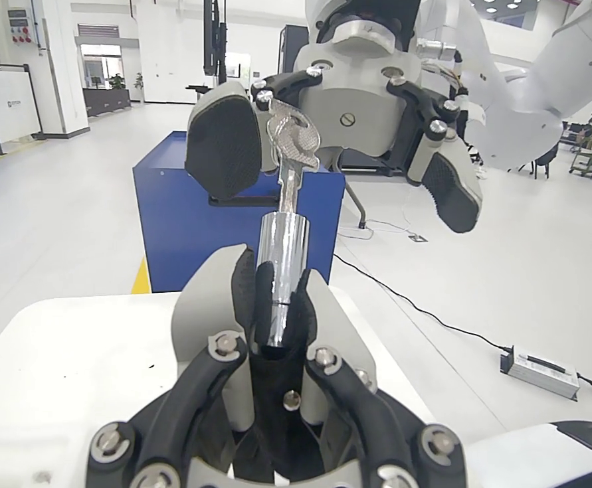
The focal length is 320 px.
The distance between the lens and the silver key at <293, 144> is 147 millimeters.
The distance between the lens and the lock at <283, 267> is 117 millimeters.
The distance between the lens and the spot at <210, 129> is 160 millimeters.
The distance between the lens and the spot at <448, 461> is 65 millimeters.
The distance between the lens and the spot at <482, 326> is 1653 millimeters.
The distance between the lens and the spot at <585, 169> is 5513 millimeters.
